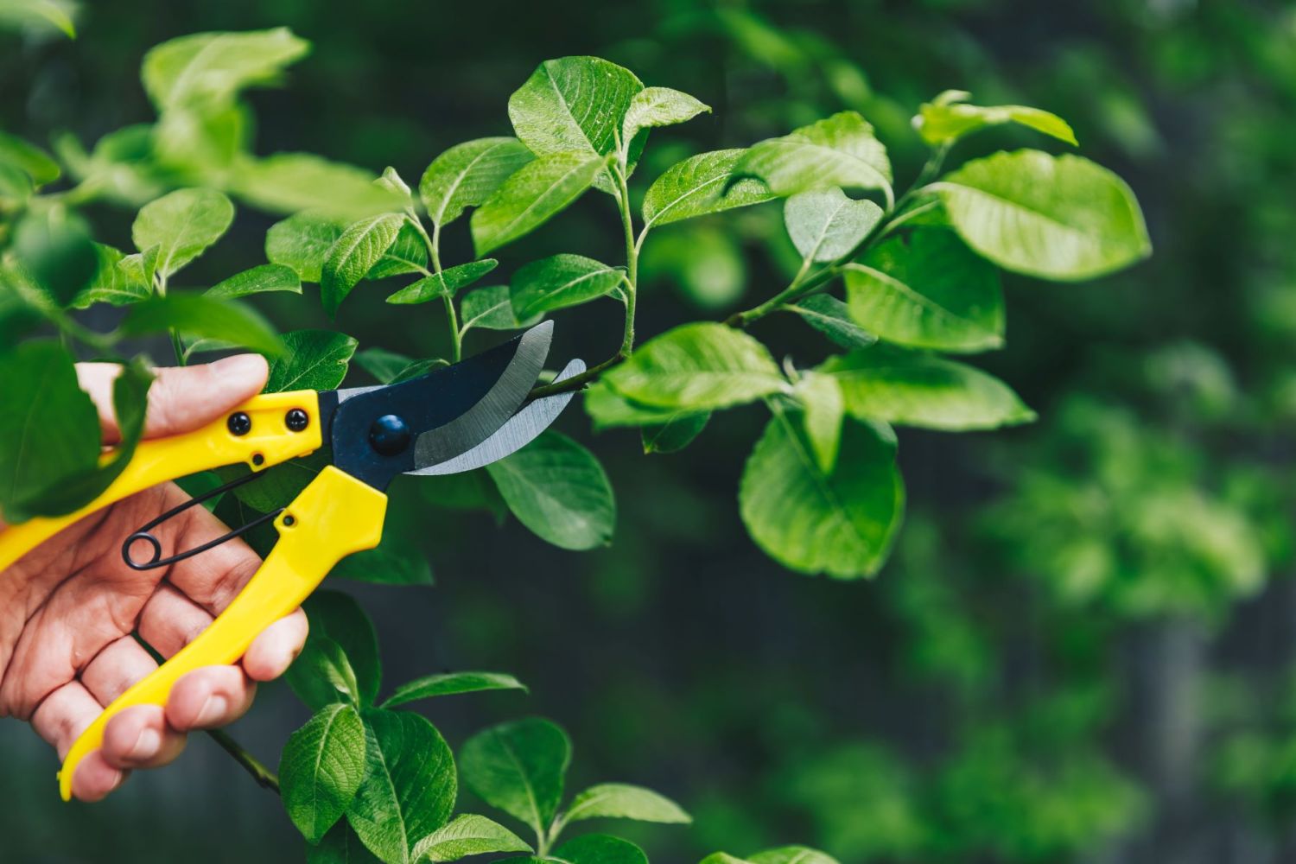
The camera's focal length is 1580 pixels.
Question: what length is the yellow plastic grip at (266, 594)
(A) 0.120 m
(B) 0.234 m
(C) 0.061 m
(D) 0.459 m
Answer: A

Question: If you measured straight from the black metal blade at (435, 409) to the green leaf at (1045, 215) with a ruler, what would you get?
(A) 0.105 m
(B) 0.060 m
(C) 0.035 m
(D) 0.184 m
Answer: D

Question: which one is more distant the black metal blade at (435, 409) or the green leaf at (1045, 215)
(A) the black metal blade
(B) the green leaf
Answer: A

